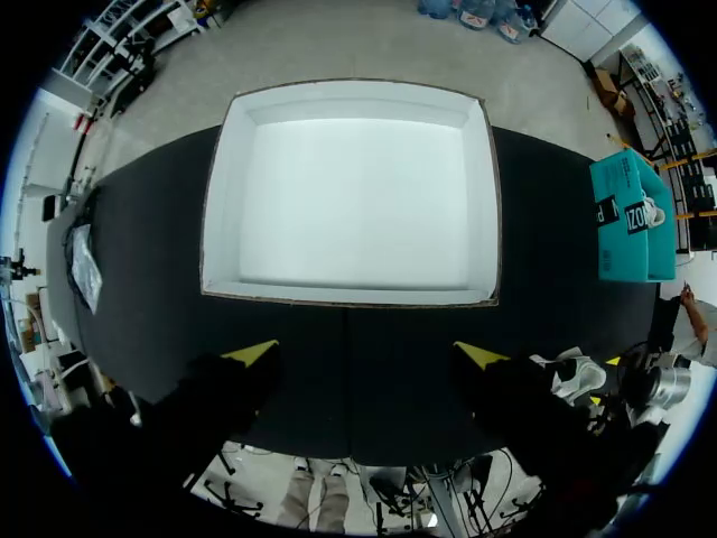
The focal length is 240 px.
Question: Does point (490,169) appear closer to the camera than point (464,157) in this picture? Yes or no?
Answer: Yes

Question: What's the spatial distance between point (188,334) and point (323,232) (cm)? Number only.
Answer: 34.4

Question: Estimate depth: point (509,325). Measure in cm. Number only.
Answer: 35.0

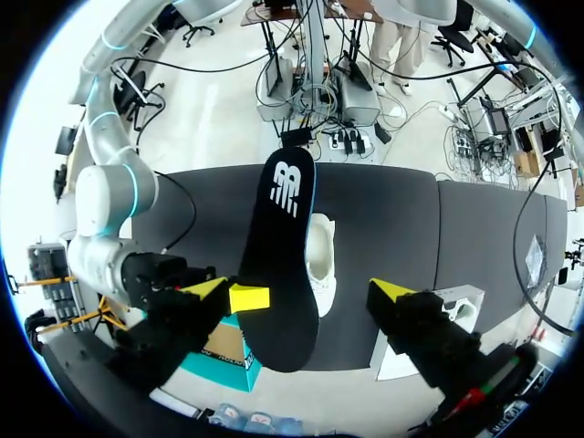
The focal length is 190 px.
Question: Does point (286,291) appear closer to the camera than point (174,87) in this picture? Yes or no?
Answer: Yes

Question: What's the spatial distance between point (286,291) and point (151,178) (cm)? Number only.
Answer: 30.4

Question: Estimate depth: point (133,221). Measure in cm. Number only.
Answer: 62.3

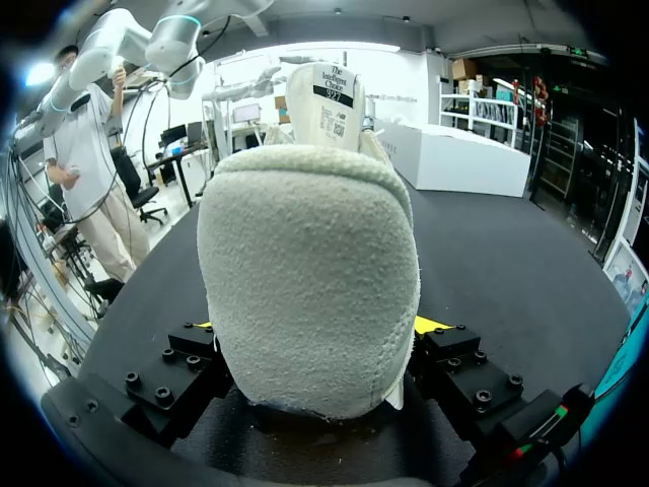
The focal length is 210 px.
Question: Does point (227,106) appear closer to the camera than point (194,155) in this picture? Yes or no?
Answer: Yes

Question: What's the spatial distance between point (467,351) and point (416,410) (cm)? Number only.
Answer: 4.9

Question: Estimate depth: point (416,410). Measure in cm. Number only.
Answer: 8.0

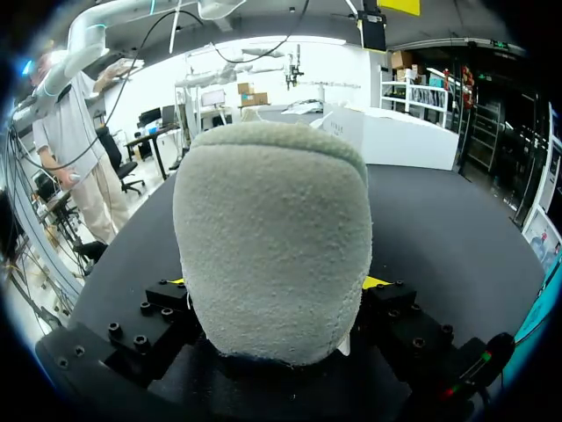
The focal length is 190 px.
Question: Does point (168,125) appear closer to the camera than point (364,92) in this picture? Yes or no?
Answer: Yes

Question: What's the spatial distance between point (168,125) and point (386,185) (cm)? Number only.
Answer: 227.6

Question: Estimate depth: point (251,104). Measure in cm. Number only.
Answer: 355.1

